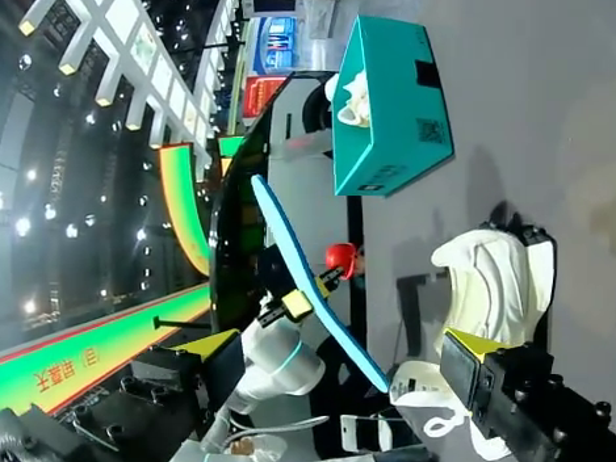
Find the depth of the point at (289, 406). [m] 2.490 metres
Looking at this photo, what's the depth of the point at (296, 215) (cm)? 267.7 centimetres
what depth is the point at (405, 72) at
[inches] 15.8 inches
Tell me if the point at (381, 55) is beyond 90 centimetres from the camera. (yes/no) no
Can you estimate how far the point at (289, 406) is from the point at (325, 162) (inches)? 100.8 inches
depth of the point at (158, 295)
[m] 6.151 metres
